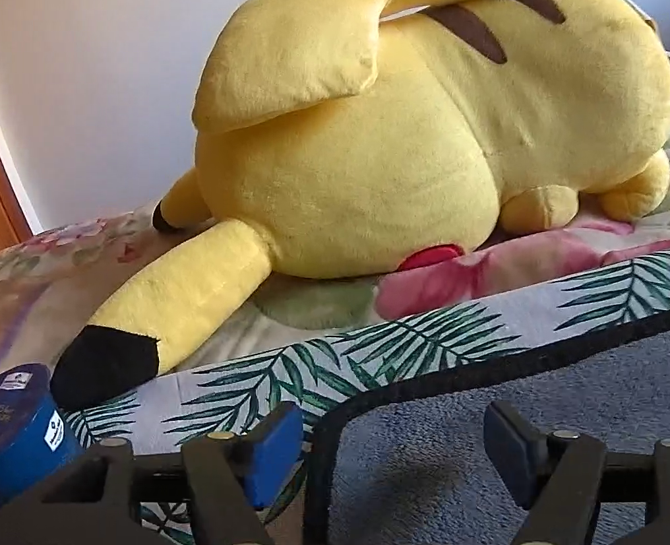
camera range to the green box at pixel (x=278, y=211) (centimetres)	not in this picture
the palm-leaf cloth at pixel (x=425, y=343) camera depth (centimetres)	23.0
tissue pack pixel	can't see any tissue pack
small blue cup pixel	(x=6, y=435)
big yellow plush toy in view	yes
